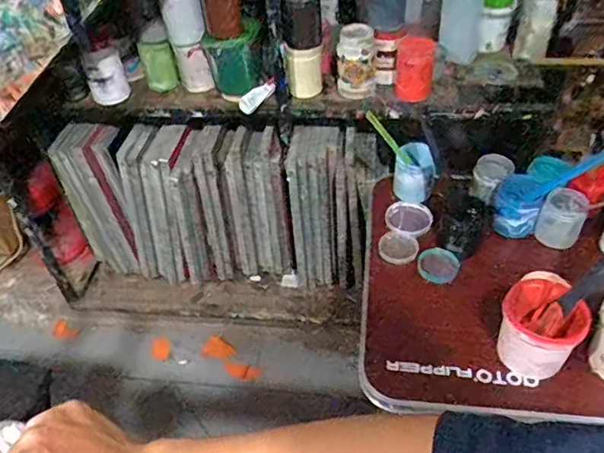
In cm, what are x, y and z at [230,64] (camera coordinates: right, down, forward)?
(-18.0, -40.5, 138.6)

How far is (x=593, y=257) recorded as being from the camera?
113.1 cm

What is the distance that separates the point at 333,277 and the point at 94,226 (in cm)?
78.7

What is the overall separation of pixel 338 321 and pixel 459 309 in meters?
0.727

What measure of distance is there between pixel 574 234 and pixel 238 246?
1000 millimetres

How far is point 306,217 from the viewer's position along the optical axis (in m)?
1.609

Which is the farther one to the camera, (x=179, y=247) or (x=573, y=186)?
(x=179, y=247)

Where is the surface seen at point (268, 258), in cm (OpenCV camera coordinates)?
(-11.1, 10.6, 181.5)

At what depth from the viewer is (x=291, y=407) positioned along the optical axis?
1.738 meters

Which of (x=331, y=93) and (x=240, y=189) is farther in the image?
(x=240, y=189)

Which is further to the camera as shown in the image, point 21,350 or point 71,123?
point 21,350

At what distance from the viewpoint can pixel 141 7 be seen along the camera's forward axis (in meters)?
1.324

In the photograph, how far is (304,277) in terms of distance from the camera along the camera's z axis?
1.803 m

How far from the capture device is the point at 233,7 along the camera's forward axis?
127.8 cm

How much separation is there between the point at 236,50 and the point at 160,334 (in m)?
0.978

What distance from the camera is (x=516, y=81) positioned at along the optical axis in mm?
1463

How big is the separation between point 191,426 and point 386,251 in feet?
3.332

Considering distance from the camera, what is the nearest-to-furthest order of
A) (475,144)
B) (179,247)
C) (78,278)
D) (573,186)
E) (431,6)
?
(573,186) < (431,6) < (475,144) < (179,247) < (78,278)

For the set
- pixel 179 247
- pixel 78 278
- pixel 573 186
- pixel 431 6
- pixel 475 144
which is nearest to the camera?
pixel 573 186

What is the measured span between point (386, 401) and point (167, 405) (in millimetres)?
1092

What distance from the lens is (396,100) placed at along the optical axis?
4.673ft

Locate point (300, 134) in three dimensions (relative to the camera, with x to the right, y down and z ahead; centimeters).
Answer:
(-0.5, -25.1, 151.4)

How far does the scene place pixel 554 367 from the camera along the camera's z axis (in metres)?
0.902
